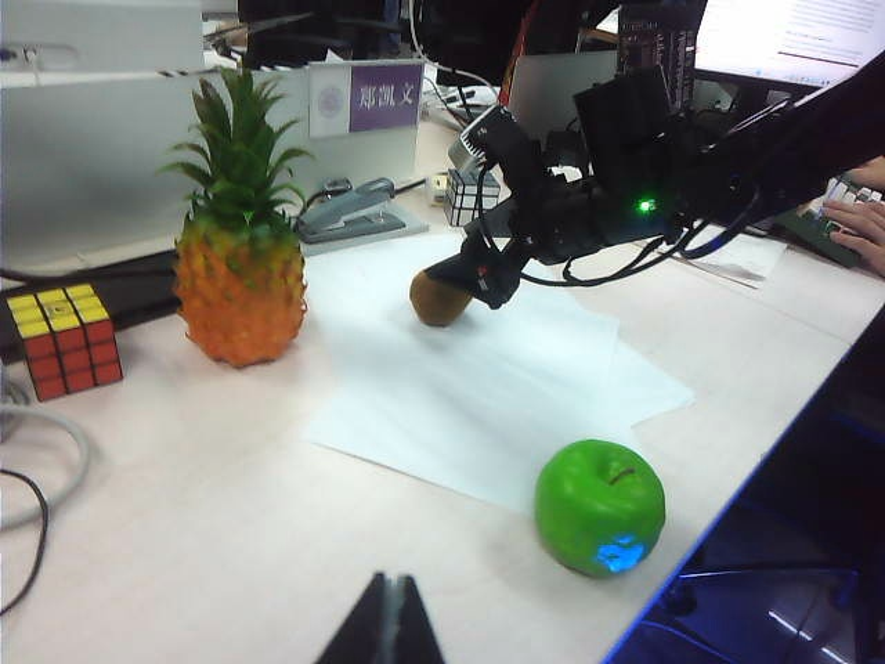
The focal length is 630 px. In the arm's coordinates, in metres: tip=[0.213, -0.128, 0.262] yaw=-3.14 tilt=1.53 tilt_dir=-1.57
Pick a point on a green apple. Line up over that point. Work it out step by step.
Green apple: pixel (598, 505)
Where the gripper would land: below the picture
Offset right in the picture ≈ 0.102 m
Offset up in the picture ≈ 0.199 m
Picture right, in the arm's axes = (cos(yaw), sin(yaw)) = (cos(-3.14), sin(-3.14)) = (-1.000, -0.002)
Picture up, in the arm's axes = (-sin(yaw), cos(yaw)) = (0.002, -1.000)
Move = offset right · picture right + offset up · picture up = 0.102 · (-1.000, -0.002) + 0.199 · (0.002, -1.000) = (-0.102, -0.199) m
New position = tip + move = (0.213, -0.128) + (-0.102, -0.199) = (0.111, -0.327) m
Distance to move = √((-0.102)² + (-0.199)²) = 0.224 m
Lined up before moving (within 0.02 m)? 0.224 ≥ 0.02, so no
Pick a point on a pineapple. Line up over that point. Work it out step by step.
Pineapple: pixel (238, 277)
Where the gripper would land: below the picture
Offset right in the picture ≈ -0.147 m
Offset up in the picture ≈ 0.359 m
Picture right, in the arm's axes = (cos(yaw), sin(yaw)) = (cos(-3.14), sin(-3.14)) = (-1.000, -0.002)
Picture up, in the arm's axes = (-sin(yaw), cos(yaw)) = (0.002, -1.000)
Move = offset right · picture right + offset up · picture up = -0.147 · (-1.000, -0.002) + 0.359 · (0.002, -1.000) = (0.148, -0.359) m
New position = tip + move = (0.213, -0.128) + (0.148, -0.359) = (0.361, -0.487) m
Distance to move = √(0.148² + (-0.359)²) = 0.388 m
Lined up before moving (within 0.02 m)? 0.388 ≥ 0.02, so no
